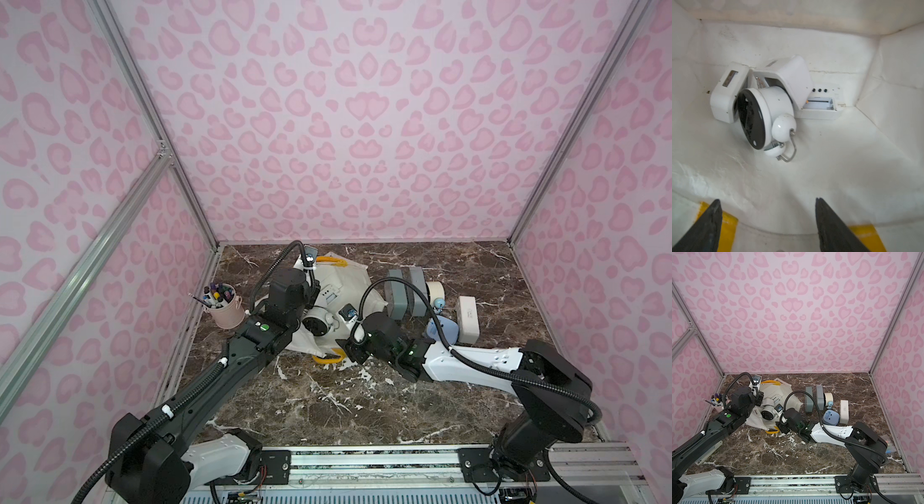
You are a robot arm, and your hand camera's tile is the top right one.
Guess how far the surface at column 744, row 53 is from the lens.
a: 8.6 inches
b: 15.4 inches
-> a
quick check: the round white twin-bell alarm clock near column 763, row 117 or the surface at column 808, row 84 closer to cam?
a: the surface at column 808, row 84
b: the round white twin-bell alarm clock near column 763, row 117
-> b
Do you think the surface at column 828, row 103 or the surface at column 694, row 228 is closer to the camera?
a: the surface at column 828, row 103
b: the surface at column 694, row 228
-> b
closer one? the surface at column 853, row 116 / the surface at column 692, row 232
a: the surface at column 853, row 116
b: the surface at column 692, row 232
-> b
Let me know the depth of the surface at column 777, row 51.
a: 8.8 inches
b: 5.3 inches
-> a
